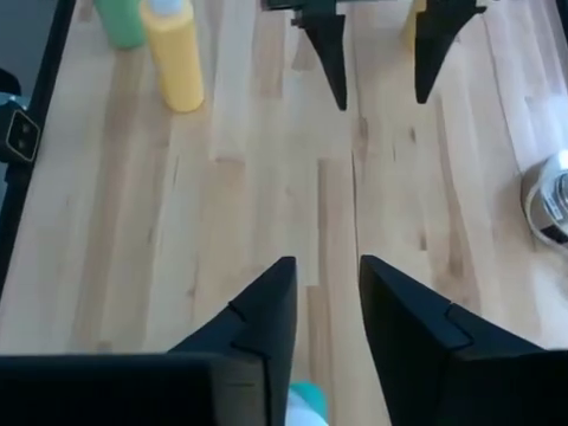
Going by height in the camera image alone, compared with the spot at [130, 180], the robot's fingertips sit lower.
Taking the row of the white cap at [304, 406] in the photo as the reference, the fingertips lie above it.
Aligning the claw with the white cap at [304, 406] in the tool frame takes 7 mm left and 167 mm down.
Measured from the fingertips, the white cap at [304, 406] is 199 mm away.
